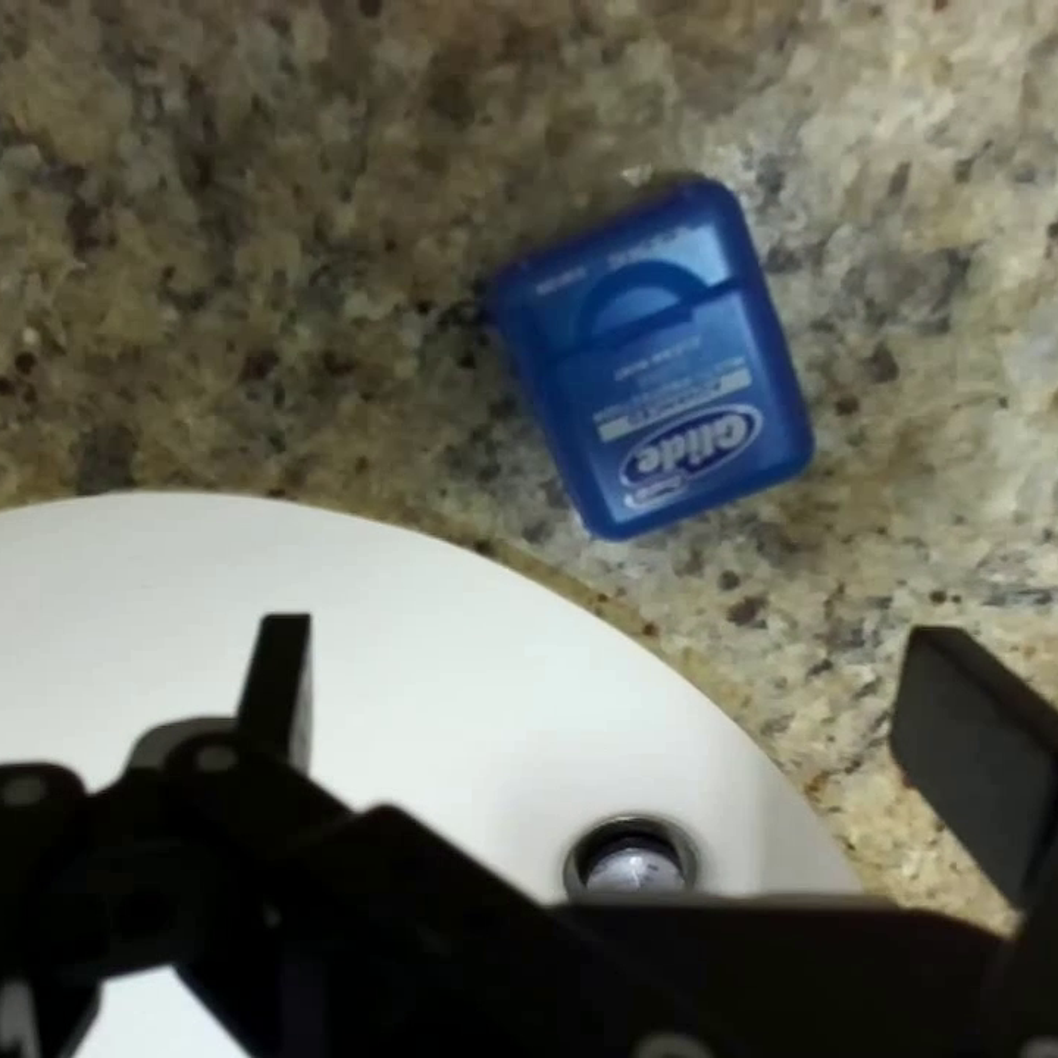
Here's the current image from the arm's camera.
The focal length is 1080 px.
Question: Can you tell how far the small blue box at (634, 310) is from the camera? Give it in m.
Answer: 0.166 m

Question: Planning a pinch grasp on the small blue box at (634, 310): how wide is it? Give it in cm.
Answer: 3.9 cm

